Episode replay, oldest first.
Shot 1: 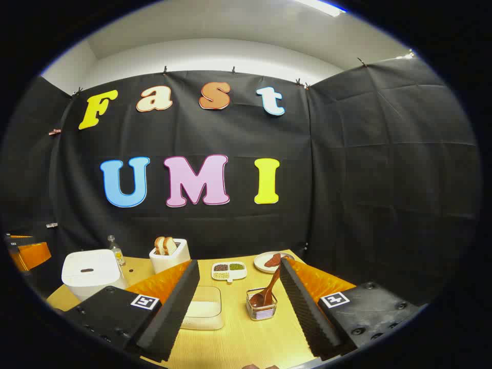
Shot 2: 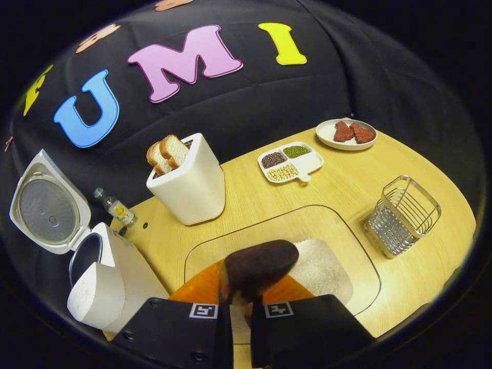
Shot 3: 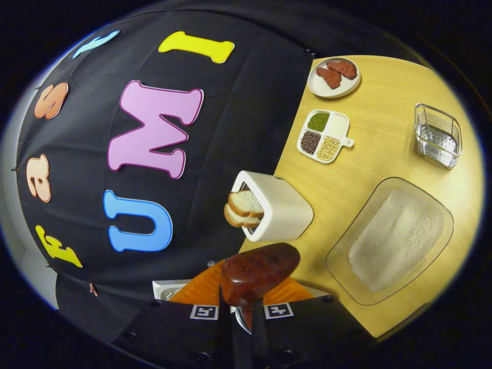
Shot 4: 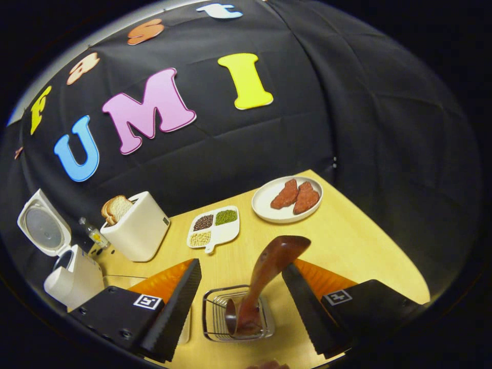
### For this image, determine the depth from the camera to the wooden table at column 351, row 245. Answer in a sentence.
Measured from the camera, the wooden table at column 351, row 245 is 236 mm away.

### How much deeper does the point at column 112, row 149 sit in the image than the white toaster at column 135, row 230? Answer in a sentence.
The camera's distance to the point at column 112, row 149 is greater than its distance to the white toaster at column 135, row 230 by 138 mm.

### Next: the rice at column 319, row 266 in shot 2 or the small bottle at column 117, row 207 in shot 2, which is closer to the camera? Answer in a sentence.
Of the rice at column 319, row 266 in shot 2 and the small bottle at column 117, row 207 in shot 2, the shallower in depth is the rice.

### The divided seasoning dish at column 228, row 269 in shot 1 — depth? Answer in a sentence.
The range from the camera to the divided seasoning dish at column 228, row 269 in shot 1 is 643 mm.

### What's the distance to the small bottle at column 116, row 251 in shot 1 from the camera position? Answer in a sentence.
Relative to the camera, the small bottle at column 116, row 251 in shot 1 sits at a depth of 545 mm.

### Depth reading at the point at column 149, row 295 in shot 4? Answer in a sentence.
The distance between the lens and the point at column 149, row 295 in shot 4 is 63 mm.

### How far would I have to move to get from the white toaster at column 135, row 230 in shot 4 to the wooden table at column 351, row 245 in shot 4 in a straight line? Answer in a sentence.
The segment joining the white toaster at column 135, row 230 in shot 4 and the wooden table at column 351, row 245 in shot 4 has a length of 511 mm.

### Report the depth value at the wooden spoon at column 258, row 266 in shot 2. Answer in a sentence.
The image puts the wooden spoon at column 258, row 266 in shot 2 at a depth of 60 mm.

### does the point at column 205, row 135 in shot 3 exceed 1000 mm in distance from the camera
no

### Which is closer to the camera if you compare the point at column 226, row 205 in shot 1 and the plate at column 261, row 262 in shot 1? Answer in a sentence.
For the point at column 226, row 205 in shot 1 versus the plate at column 261, row 262 in shot 1, closer to the camera is the plate at column 261, row 262 in shot 1.

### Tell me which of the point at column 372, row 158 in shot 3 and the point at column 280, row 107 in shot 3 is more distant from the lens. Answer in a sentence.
Depth comparison of the point at column 372, row 158 in shot 3 and the point at column 280, row 107 in shot 3: the farther is the point at column 280, row 107 in shot 3.

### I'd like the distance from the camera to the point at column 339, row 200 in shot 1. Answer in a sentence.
The point at column 339, row 200 in shot 1 is at a depth of 928 mm.

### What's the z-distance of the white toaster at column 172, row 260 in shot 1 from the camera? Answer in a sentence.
The camera is separated from the white toaster at column 172, row 260 in shot 1 by 509 mm.

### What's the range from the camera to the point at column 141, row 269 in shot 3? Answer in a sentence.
The camera's distance to the point at column 141, row 269 in shot 3 comes out to 581 mm.

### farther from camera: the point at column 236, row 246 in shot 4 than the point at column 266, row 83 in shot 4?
no

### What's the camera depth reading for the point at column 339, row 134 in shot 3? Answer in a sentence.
The depth of the point at column 339, row 134 in shot 3 is 342 mm.

